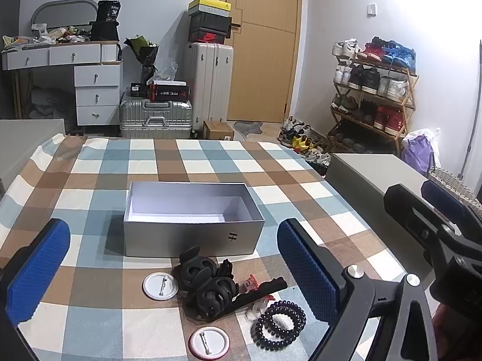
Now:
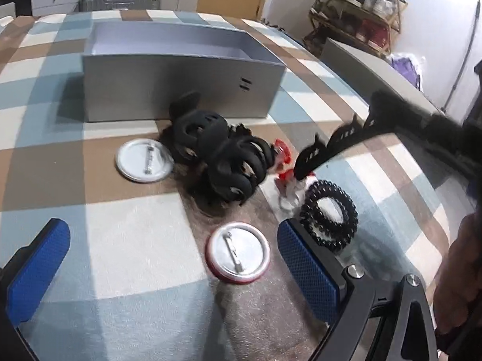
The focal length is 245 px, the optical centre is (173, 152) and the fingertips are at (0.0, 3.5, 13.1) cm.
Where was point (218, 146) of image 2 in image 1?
[203, 282]
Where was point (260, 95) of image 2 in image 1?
[245, 241]
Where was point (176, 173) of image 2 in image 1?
[179, 295]
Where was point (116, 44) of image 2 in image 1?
[147, 203]
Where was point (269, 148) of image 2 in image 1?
[234, 285]
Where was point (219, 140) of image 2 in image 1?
[205, 279]
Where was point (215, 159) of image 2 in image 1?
[201, 290]
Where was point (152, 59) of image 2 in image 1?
[169, 225]
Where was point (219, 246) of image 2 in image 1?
[197, 339]
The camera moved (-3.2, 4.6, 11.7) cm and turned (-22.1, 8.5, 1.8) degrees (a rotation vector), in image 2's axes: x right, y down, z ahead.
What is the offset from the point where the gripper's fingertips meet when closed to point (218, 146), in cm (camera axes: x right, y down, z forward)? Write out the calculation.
Same point in image 1: (203, 282)
Lens distortion: too large to triangulate
Depth ≈ 15.6 cm
Right of the camera = (x - centre x) × depth / focal length = (218 - 173) × 15.6 / 245 = 2.9 cm
Down from the camera = (y - centre y) × depth / focal length = (146 - 152) × 15.6 / 245 = -0.4 cm
From the fingertips = (right, down, depth) - fingertips = (2.9, -0.4, 15.6) - (0.0, 3.5, 13.1) = (2.9, -3.9, 2.5) cm
Would closing now pinch that exact spot? no
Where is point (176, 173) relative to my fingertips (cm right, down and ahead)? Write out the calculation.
Same point in image 1: (179, 295)
Lens distortion: too large to triangulate
Depth ≈ 18.0 cm
Right of the camera = (x - centre x) × depth / focal length = (176 - 173) × 18.0 / 245 = 0.2 cm
Down from the camera = (y - centre y) × depth / focal length = (173 - 152) × 18.0 / 245 = 1.5 cm
From the fingertips = (right, down, depth) - fingertips = (0.2, 1.5, 18.0) - (0.0, 3.5, 13.1) = (0.2, -2.0, 4.9) cm
Would closing now pinch that exact spot? no
